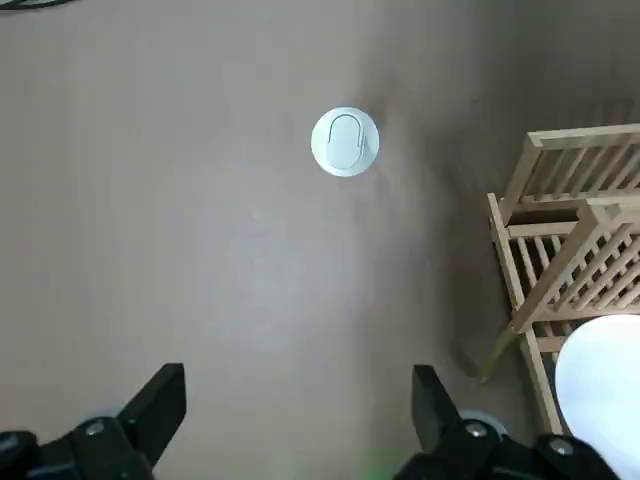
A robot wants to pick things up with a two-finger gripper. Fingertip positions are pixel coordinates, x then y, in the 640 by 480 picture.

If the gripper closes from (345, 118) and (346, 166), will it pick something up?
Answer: No

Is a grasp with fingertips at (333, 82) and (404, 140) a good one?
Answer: No

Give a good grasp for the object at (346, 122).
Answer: [[337, 187], [353, 97]]

